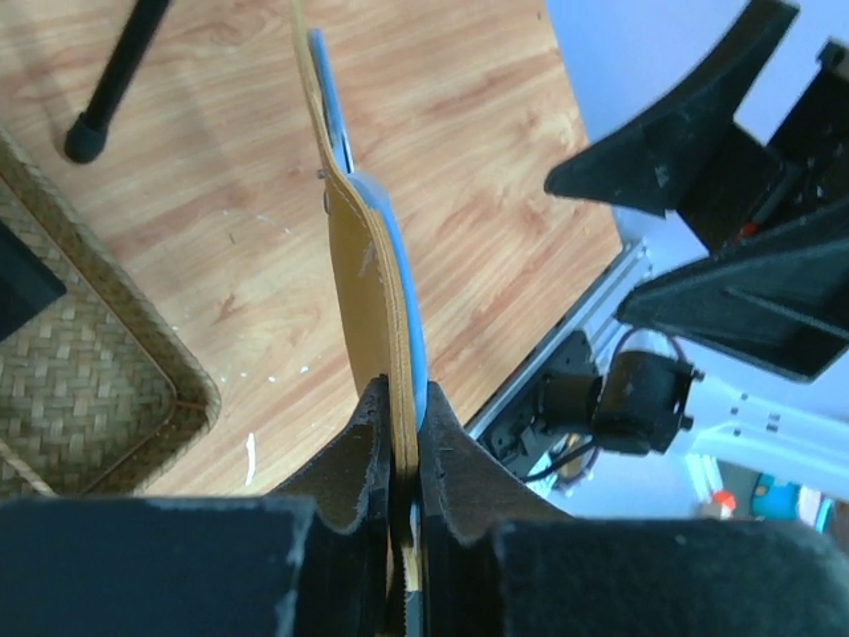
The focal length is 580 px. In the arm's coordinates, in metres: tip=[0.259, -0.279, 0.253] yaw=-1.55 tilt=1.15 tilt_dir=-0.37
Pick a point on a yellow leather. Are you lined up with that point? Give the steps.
Yellow leather: at (365, 264)
Where the gripper would land if lowered vertically: (135, 387)
Offset right in the image ≈ -0.024 m (measured parallel to the ground, though from here the point appears right of the landing spot)
Offset up in the image ≈ 0.028 m
Image right, in the arm's axes = (cos(yaw), sin(yaw)) = (cos(-1.55), sin(-1.55)) = (0.021, -1.000)
Image up, in the arm's axes = (-sin(yaw), cos(yaw)) = (1.000, 0.021)
Move = offset right × image right + offset up × image up = -0.024 × (0.021, -1.000) + 0.028 × (1.000, 0.021) = (0.027, 0.025) m
Goal = tip + move = (0.259, -0.279) + (0.027, 0.025) = (0.286, -0.254) m
Length of the move = √(0.027² + 0.025²) = 0.037 m
Lined up (within 0.02 m)? 0.037 ≥ 0.02, so no
